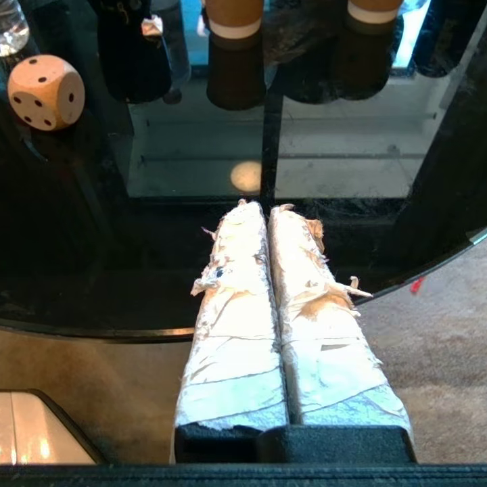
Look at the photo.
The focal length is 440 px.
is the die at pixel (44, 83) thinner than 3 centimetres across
no
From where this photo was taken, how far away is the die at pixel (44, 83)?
about 0.367 metres
